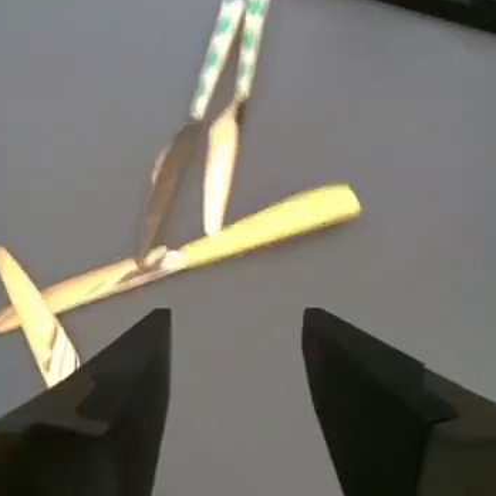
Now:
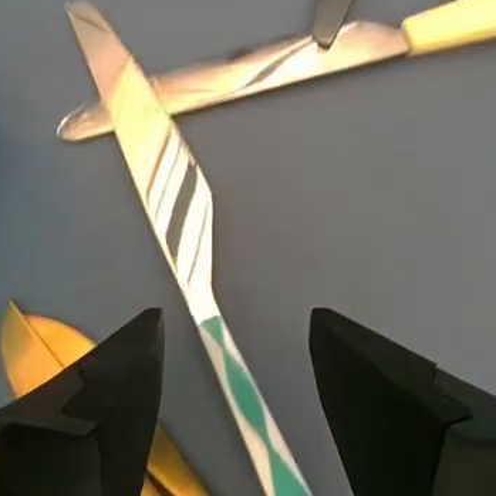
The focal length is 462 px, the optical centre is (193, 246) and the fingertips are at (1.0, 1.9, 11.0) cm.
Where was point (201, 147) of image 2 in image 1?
[73, 332]
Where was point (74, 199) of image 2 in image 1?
out of view
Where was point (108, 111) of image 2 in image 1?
[17, 311]
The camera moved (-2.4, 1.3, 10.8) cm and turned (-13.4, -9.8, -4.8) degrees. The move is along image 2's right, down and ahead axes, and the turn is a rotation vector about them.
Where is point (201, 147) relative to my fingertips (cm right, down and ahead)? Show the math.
Same point in image 1: (73, 332)
Lens distortion: small
Without the rotation = (73, 332) rotated by (13.4, 9.8, 4.8) degrees = (154, 215)
Parallax in y = 215 - 147 = 68 px
Pixels from centre = 215 - 246 = -31 px
Depth = (focal length * move down - pixels from centre * move ahead) / parallax = (462 * 1.3 - (-31) * 10.8) / 68 = (600.6 - (-334.8)) / 68 = 935.4 / 68 = 13.8 cm
Right of the camera = (x - centre x) * depth / focal length = (201 - 193) * 13.8 / 462 = 0.2 cm
Down from the camera = (y - centre y) * depth / focal length = (147 - 246) * 13.8 / 462 = -3.0 cm
From the fingertips = (right, down, depth) - fingertips = (0.2, -3.0, 13.8) - (1.0, 1.9, 11.0) = (-0.8, -4.9, 2.8) cm
Between the fingers? no
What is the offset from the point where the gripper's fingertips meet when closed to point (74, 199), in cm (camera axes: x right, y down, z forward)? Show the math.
Same point in image 1: out of view, so can't triangulate
Depth ~ 13.7 cm
Right of the camera = (x - centre x) * depth / focal length = (74 - 193) * 13.7 / 462 = -3.5 cm
Down from the camera = (y - centre y) * depth / focal length = (199 - 246) * 13.7 / 462 = -1.4 cm
From the fingertips = (right, down, depth) - fingertips = (-3.5, -1.4, 13.7) - (1.0, 1.9, 11.0) = (-4.5, -3.3, 2.7) cm
Between the fingers? no
